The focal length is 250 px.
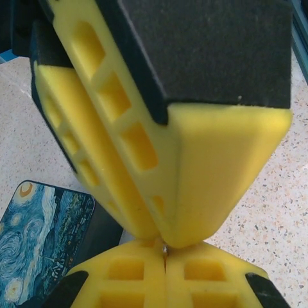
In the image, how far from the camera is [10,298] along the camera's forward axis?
258mm

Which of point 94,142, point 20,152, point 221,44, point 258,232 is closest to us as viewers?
point 221,44

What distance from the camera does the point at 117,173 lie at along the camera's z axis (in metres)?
0.074

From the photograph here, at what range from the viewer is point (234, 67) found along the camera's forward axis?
0.148 ft

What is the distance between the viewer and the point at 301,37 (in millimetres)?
345

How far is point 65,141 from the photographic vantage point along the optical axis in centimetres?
8.4

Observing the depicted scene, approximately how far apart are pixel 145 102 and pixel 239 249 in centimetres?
26.1

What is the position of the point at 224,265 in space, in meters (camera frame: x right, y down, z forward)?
(0.019, 0.030, 0.067)

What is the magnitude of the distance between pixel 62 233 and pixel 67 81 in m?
0.232

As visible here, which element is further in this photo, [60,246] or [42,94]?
[60,246]

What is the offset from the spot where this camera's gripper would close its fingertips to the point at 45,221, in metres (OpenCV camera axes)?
(-0.127, 0.042, 0.190)

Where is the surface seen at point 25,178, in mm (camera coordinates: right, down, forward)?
(-224, 42, 440)

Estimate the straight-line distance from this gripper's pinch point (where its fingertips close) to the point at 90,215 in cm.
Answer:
18.8

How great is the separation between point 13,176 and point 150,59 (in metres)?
0.487

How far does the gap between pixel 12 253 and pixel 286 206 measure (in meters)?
0.305

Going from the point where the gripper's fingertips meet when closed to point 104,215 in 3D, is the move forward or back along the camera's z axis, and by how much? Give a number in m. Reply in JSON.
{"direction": "forward", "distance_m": 0.188}

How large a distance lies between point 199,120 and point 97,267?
4.8 centimetres

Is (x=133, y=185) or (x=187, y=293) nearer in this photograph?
(x=187, y=293)

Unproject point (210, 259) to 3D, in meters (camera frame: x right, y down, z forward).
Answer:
(0.016, 0.030, 0.069)

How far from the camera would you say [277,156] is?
0.286 meters

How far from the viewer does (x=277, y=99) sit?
0.158ft

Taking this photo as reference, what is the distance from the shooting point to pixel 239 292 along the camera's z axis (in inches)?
2.17

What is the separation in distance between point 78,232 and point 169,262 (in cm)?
21.6

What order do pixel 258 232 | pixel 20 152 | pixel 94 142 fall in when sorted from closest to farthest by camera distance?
pixel 94 142
pixel 258 232
pixel 20 152

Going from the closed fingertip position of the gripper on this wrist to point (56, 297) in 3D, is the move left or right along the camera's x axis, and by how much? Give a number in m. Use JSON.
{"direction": "left", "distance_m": 0.025}

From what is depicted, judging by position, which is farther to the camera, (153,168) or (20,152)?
(20,152)

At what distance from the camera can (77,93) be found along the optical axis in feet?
0.244
